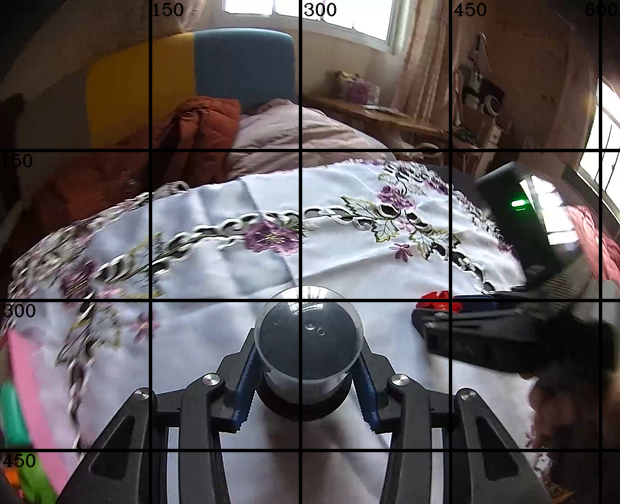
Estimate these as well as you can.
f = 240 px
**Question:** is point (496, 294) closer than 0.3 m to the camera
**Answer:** yes

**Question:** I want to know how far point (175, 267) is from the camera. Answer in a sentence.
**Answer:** The range from the camera to point (175, 267) is 0.203 m.

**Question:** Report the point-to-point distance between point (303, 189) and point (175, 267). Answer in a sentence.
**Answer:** The direct distance between point (303, 189) and point (175, 267) works out to 0.204 m.

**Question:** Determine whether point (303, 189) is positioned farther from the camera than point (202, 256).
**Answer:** yes

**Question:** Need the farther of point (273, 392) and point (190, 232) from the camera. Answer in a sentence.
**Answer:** For point (273, 392) versus point (190, 232), the deeper object is point (190, 232).

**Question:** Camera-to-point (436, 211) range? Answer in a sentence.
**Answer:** The distance between the lens and point (436, 211) is 0.336 m.

